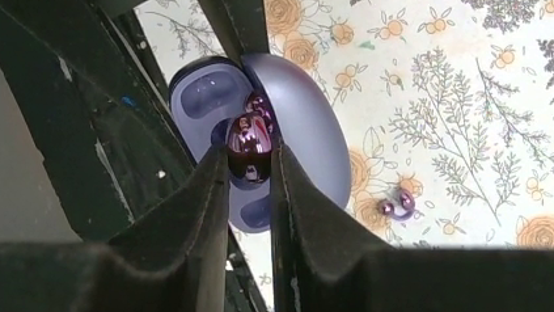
Input: Find the true width of the shiny purple earbud located at (248,142).
Output: 12 mm
Input: The shiny purple earbud located at (248,142) — depth?
Output: 134 mm
